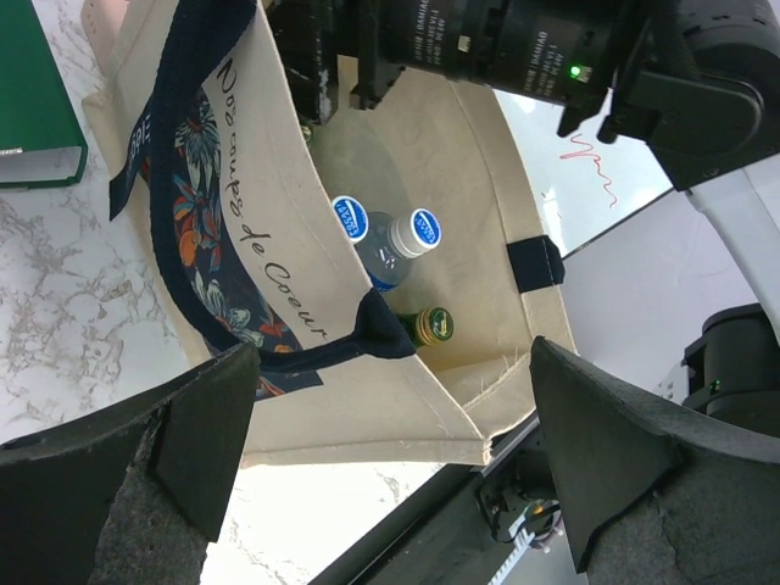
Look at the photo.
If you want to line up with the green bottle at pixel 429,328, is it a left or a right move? Right
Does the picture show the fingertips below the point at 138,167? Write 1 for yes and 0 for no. 1
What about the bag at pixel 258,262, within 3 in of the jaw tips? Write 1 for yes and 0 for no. 0
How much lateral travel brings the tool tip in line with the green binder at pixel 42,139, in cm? Left by 22.7 cm
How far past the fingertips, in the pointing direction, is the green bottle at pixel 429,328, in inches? About 4.6 in
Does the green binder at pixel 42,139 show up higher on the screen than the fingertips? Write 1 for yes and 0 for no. 1
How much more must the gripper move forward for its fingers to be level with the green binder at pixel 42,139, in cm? About 19.1 cm
